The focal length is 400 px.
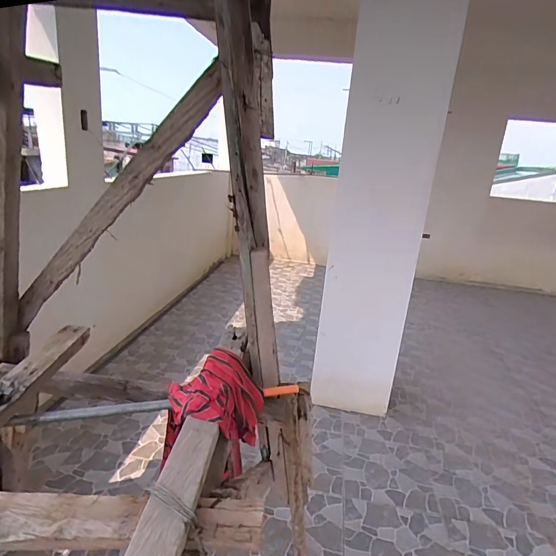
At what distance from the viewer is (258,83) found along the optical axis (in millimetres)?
918

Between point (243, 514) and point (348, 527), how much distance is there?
3.493ft

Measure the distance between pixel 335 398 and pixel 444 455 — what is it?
614mm

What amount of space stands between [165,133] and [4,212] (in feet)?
1.680

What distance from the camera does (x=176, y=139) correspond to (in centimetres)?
110.1

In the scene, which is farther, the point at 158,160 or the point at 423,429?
the point at 423,429

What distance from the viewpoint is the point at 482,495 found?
1740mm

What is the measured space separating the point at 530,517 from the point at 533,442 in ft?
1.832

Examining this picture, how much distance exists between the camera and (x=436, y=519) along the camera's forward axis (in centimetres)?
159.3

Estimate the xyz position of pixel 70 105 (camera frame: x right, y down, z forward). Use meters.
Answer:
(-1.093, -0.909, 2.091)

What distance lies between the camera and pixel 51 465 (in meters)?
1.728

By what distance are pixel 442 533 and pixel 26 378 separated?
5.114 feet

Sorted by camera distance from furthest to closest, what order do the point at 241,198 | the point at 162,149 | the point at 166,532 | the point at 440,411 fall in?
the point at 440,411 → the point at 162,149 → the point at 241,198 → the point at 166,532

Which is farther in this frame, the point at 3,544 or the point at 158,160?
the point at 158,160

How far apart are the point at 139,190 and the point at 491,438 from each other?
84.59 inches

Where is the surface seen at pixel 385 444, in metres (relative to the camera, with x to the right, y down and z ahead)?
(0.545, 0.849, 2.015)

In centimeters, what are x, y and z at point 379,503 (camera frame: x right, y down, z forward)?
(42.8, 94.5, 166.4)

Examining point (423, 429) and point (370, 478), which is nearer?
point (370, 478)

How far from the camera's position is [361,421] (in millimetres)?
2179

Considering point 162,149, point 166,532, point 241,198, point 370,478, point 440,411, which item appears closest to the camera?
point 166,532

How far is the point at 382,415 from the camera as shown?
2231 millimetres

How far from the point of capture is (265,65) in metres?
0.990

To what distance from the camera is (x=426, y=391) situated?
2.488 m
